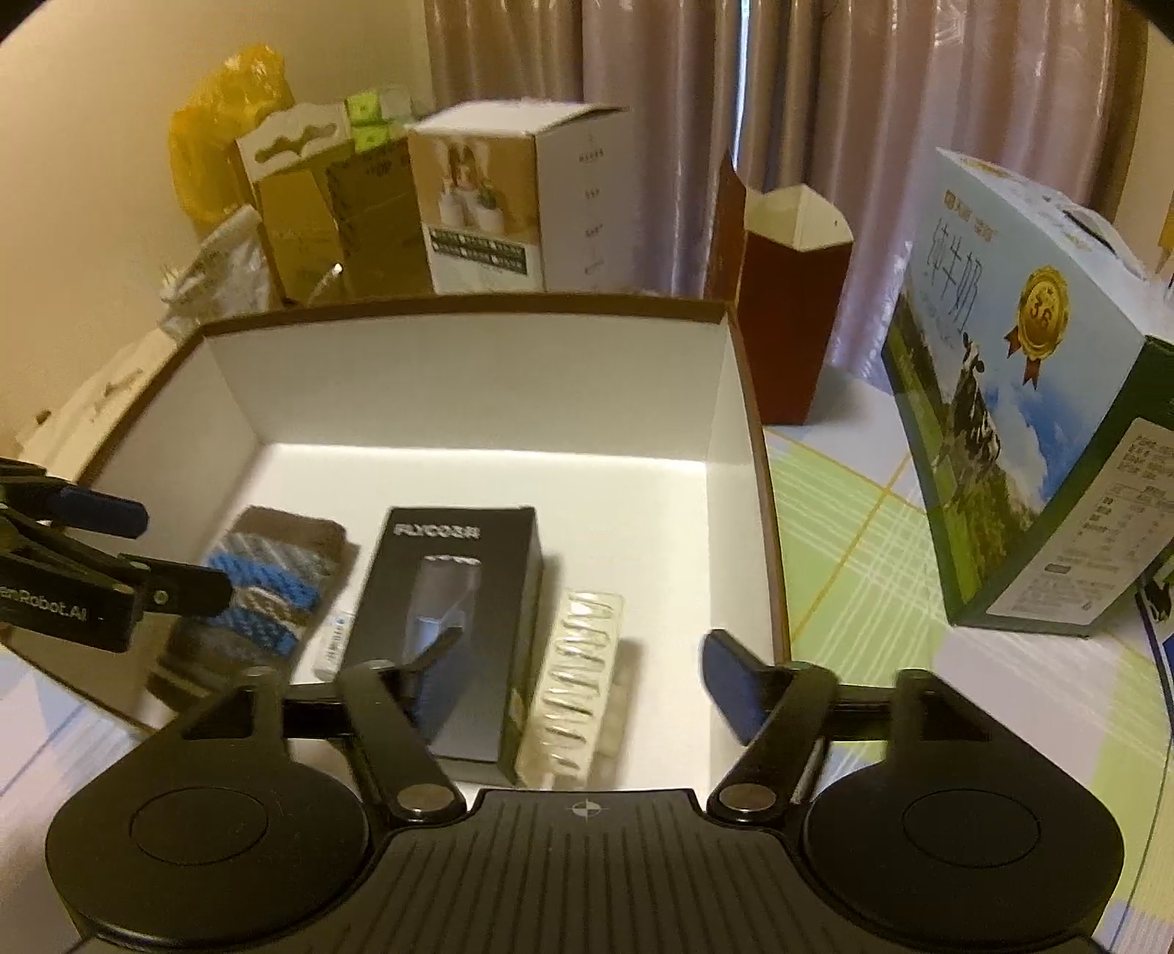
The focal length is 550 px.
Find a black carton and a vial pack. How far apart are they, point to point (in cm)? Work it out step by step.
Black carton: pixel (456, 610), depth ≈ 23.5 cm
Vial pack: pixel (580, 683), depth ≈ 21.4 cm
Difference in the image plane ≈ 6.1 cm
Depth difference = 23.5 - 21.4 = 2.1 cm
Total distance = √(difference in the image plane² + depth difference²) = √(6.1² + 2.1²) = 6.5 cm
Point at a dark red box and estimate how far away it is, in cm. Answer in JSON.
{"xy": [793, 316], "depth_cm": 29.9}
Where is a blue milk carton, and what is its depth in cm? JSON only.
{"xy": [1028, 412], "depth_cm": 19.8}
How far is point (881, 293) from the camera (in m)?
1.039
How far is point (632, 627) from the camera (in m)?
0.277
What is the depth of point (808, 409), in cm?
35.8
